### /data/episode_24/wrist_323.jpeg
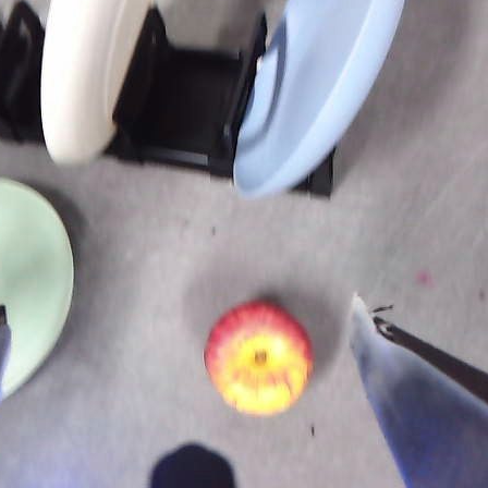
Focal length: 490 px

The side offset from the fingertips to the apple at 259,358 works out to 4.7 centimeters to the right.
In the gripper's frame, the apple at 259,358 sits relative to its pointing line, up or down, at 11.6 centimeters down.
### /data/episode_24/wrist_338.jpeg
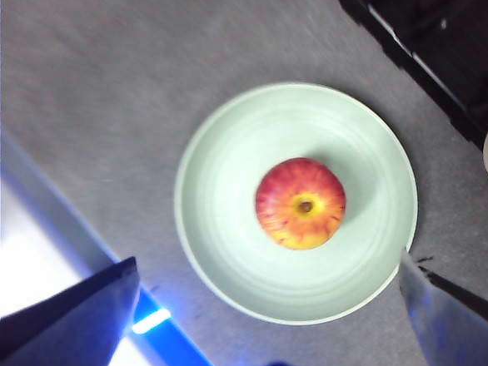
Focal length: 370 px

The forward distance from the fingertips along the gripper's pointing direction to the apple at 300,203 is 13.1 centimeters.
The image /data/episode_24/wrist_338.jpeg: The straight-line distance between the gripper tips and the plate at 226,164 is 20.4 centimeters.
